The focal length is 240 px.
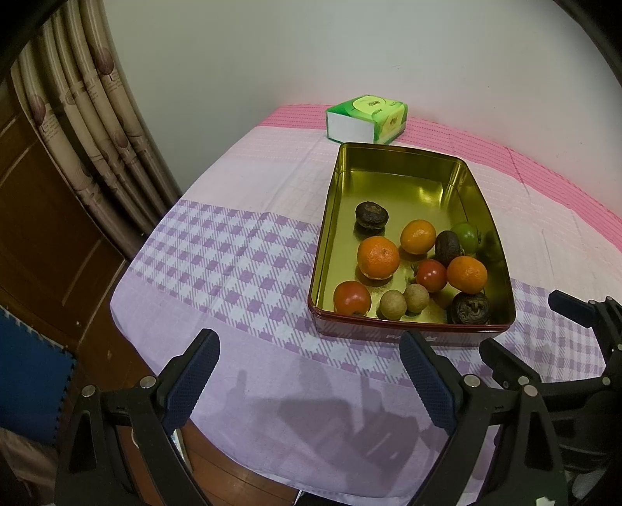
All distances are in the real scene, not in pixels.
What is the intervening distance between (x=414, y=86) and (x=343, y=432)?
0.594 metres

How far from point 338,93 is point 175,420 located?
0.616 m

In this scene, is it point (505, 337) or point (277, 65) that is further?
point (277, 65)

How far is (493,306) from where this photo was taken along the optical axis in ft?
0.578

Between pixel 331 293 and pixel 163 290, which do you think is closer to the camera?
pixel 331 293

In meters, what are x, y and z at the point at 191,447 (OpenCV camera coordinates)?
(-0.409, 0.634, 0.578)

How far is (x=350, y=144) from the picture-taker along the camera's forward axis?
11.11 inches

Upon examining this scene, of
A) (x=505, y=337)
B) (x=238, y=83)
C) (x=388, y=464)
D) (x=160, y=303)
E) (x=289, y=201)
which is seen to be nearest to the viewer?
(x=388, y=464)

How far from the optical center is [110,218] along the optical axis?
2.331ft

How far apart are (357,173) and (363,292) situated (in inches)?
7.79

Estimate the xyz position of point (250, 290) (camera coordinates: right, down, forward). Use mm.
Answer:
(-58, 26, 232)

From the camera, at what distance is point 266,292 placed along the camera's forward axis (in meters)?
0.230

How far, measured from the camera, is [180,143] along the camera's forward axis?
0.760m

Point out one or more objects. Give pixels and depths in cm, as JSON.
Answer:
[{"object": "green tissue pack", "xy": [366, 119], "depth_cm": 30.7}, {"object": "green tomato", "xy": [465, 236], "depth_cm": 20.8}, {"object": "gold tin tray", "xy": [404, 164], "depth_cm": 29.1}]

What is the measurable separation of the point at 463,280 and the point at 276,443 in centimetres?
20.4

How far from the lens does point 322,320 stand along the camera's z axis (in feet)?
0.560

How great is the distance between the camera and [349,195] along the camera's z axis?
292 mm

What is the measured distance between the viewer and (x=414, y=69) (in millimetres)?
341
